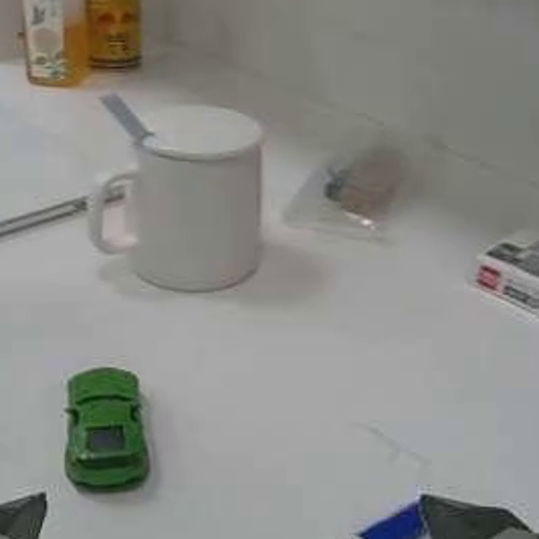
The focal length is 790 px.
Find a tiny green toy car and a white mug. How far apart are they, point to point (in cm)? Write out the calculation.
Tiny green toy car: pixel (105, 412), depth ~ 38.3 cm
White mug: pixel (194, 180), depth ~ 47.8 cm
Gap across the image ~ 13.7 cm
Depth gap = 47.8 - 38.3 = 9.5 cm
Total distance = sqrt(gap across the image**2 + depth gap**2) = sqrt(13.7**2 + 9.5**2) = 16.7 cm
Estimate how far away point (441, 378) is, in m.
0.451
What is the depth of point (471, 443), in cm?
40.8
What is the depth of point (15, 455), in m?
0.392
